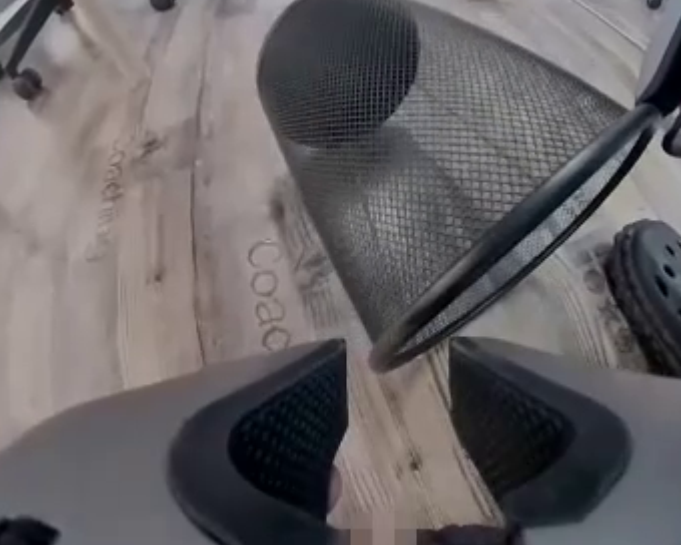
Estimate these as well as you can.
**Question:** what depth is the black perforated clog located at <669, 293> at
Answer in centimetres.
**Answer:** 20.0 cm

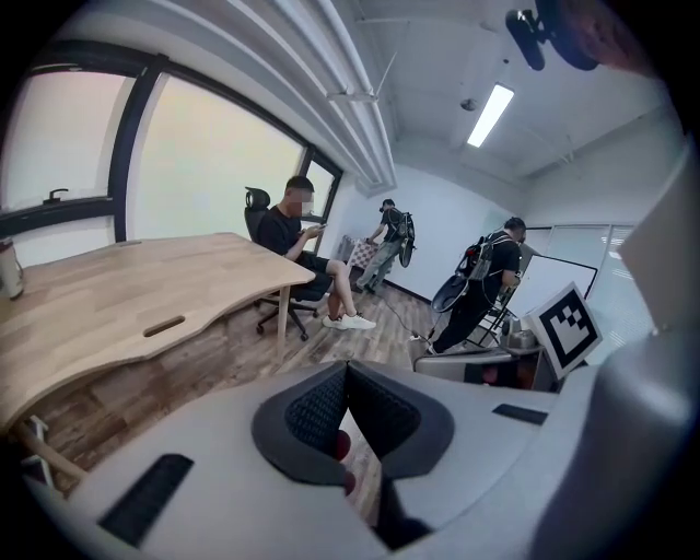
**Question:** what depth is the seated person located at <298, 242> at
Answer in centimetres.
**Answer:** 106.5 cm

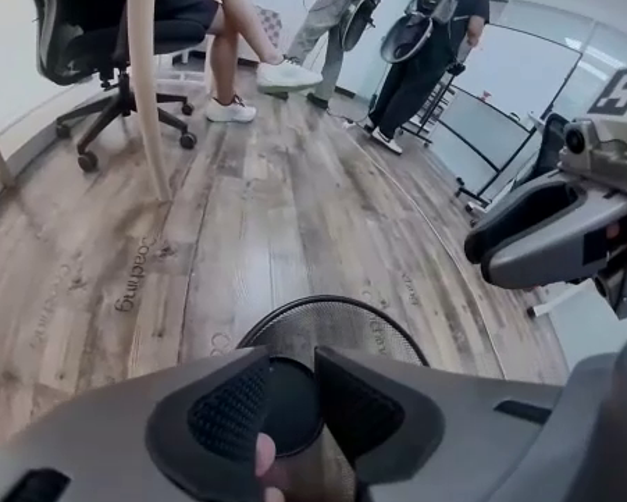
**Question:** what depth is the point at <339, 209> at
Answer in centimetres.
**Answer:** 79.7 cm

